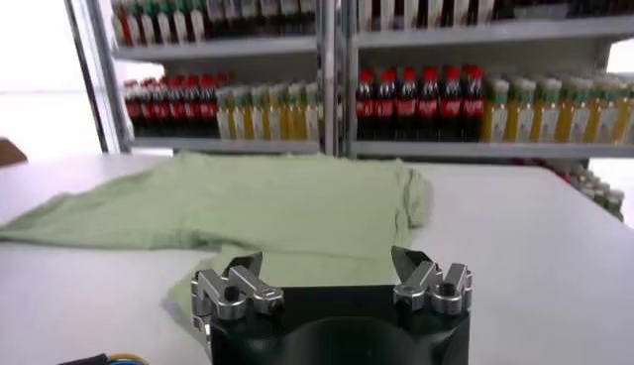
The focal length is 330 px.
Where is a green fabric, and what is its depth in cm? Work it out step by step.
Location: (318, 209)
Edges: (18, 217), (422, 221)
Size in the image = √((422 − 18)² + (221 − 217)²) = 404 px
Real size ≈ 58.8 cm
Distance from the camera = focal length × real size ÷ size in the image = 330 × 58.8 ÷ 404 = 48.0 cm
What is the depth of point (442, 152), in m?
1.109
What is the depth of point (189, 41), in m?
1.260
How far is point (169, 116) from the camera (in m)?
1.341
